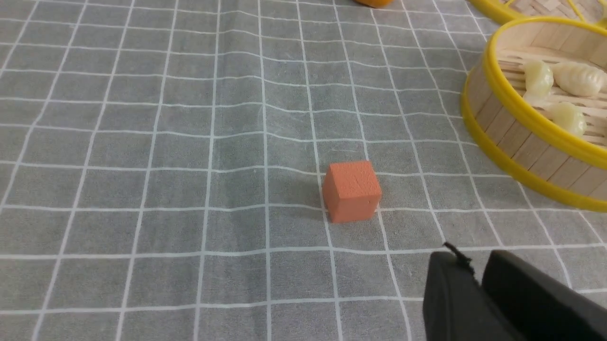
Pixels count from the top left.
Let me know whether the orange cube exceeds 3.5 cm in width. Answer: Yes.
